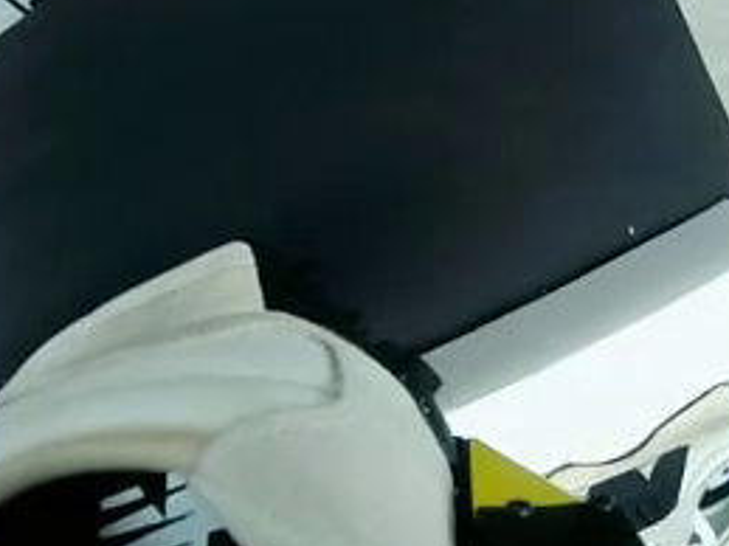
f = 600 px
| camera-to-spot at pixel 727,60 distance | 1089 mm. |
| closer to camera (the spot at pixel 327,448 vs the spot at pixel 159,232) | The spot at pixel 327,448. |
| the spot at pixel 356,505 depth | 82 mm. |
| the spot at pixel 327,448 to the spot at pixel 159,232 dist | 399 mm. |
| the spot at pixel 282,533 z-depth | 75 mm. |
